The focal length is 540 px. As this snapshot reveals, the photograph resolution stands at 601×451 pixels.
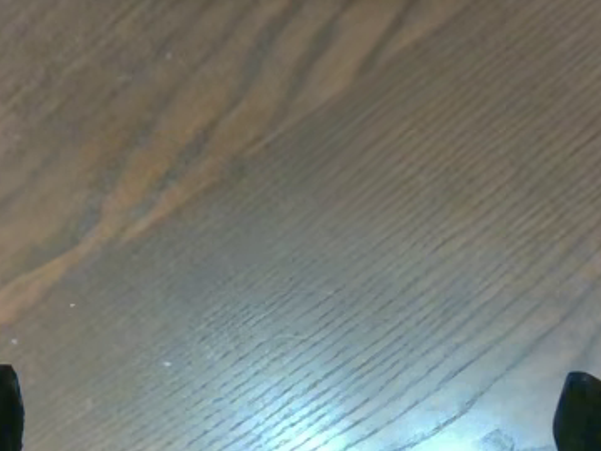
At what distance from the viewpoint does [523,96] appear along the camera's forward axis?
0.25 m

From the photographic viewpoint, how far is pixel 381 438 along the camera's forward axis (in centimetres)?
27.7

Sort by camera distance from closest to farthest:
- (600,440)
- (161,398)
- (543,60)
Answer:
1. (600,440)
2. (543,60)
3. (161,398)

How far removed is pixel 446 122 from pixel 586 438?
0.19 metres

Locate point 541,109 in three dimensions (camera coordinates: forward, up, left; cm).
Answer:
(25.5, 5.5, -11.3)

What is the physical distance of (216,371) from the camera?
0.28 m

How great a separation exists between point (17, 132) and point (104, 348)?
116 mm

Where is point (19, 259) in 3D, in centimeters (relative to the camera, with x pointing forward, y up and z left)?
(27.0, -1.7, 14.2)

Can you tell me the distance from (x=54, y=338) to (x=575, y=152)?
0.894 ft

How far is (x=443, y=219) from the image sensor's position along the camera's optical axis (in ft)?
0.86

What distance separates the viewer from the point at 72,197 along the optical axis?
265 millimetres

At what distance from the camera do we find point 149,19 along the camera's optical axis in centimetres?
25.4

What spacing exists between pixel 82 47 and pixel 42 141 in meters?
0.05

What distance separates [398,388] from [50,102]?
222mm

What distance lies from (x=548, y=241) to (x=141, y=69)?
0.697 feet

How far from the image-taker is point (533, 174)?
10.18 inches

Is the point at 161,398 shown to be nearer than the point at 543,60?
No

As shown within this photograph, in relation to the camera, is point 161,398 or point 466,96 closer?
point 466,96

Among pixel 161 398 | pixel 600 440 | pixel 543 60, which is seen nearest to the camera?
pixel 600 440

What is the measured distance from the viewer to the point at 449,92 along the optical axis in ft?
0.83

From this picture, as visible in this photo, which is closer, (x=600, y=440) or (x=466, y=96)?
(x=600, y=440)

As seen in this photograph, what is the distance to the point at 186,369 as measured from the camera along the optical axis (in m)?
0.28

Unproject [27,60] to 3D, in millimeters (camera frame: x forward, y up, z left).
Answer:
(257, 80, 133)
